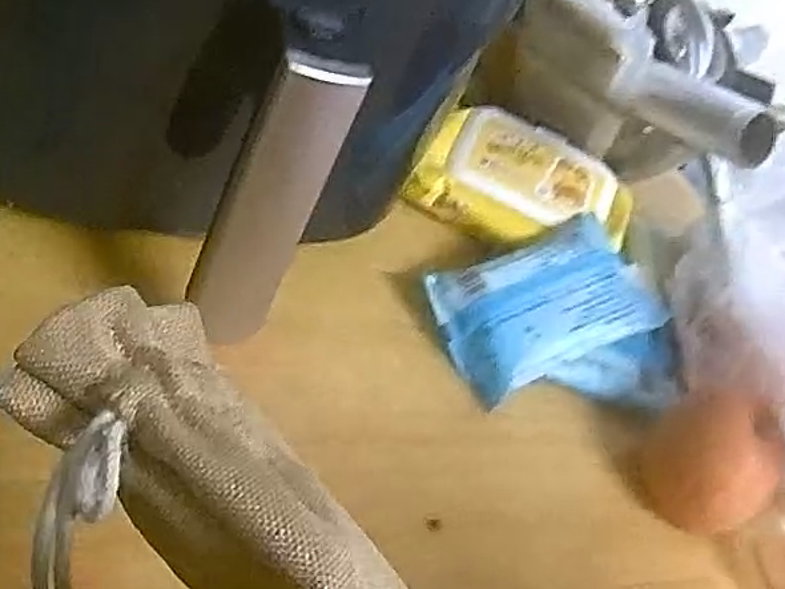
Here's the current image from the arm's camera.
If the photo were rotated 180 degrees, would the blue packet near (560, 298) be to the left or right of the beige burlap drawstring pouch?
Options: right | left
left
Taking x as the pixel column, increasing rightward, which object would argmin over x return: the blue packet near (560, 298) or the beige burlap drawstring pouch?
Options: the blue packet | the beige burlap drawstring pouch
the beige burlap drawstring pouch
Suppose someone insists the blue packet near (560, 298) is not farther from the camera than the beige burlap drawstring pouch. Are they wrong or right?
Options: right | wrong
wrong
